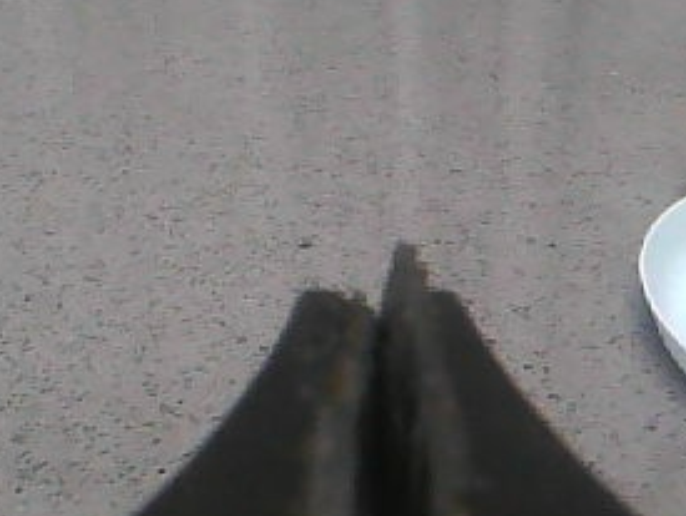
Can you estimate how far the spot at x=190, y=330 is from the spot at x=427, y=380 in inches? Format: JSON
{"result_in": 13.5}
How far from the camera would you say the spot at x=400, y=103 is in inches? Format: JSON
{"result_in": 23.9}
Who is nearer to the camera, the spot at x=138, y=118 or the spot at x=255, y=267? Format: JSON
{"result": "spot at x=255, y=267"}
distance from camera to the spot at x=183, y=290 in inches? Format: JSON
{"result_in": 18.2}
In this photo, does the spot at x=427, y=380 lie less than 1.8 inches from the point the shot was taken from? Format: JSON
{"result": false}
